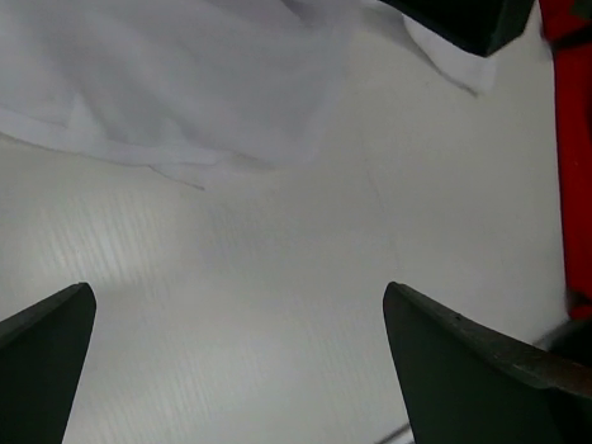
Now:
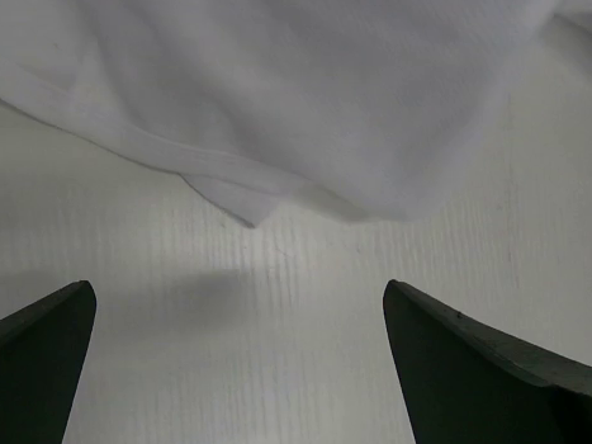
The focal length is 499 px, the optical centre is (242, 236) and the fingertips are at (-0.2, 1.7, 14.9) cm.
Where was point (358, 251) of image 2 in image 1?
[271, 194]
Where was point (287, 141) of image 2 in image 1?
[214, 128]
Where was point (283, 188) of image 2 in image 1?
[218, 160]
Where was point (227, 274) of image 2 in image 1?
[193, 228]
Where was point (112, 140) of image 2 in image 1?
[100, 152]
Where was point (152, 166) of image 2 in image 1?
[130, 164]
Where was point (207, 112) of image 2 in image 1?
[163, 123]
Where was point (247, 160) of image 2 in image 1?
[191, 146]
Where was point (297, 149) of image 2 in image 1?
[221, 132]
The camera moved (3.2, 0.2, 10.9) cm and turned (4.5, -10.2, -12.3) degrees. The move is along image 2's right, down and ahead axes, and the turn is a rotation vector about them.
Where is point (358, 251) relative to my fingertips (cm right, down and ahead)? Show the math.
Same point in image 1: (271, 194)
Lens distortion: small
Corrected for the turn = (271, 194) rotated by (-4.5, 10.2, 12.3) degrees = (366, 249)
Disparity in x = 366 - 358 = 8 px, too small to triangulate
Depth ≈ 23.6 cm
Right of the camera = (x - centre x) * depth / focal length = (358 - 242) * 23.6 / 499 = 5.5 cm
Down from the camera = (y - centre y) * depth / focal length = (251 - 236) * 23.6 / 499 = 0.7 cm
Offset = (right, down, depth) - fingertips = (5.5, 0.7, 23.6) - (-0.2, 1.7, 14.9) = (5.7, -1.0, 8.7) cm
Between the fingers? no
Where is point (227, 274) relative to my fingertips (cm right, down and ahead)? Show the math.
Same point in image 1: (193, 228)
Lens distortion: small
Corrected for the turn = (193, 228) rotated by (-4.5, 10.2, 12.3) degrees = (280, 266)
Disparity in x = 280 - 227 = 53 px
Pixels from centre = 280 - 242 = 38 px
Depth = (focal length * move right - pixels from centre * move ahead) / disparity = (499 * 3.2 - 38 * 10.9) / 53 = (1596.8 - 414.2) / 53 = 1182.6 / 53 = 22.3 cm
Right of the camera = (x - centre x) * depth / focal length = (227 - 242) * 22.3 / 499 = -0.7 cm
Down from the camera = (y - centre y) * depth / focal length = (274 - 236) * 22.3 / 499 = 1.7 cm
Offset = (right, down, depth) - fingertips = (-0.7, 1.7, 22.3) - (-0.2, 1.7, 14.9) = (-0.5, 0.0, 7.4) cm
Between the fingers? no
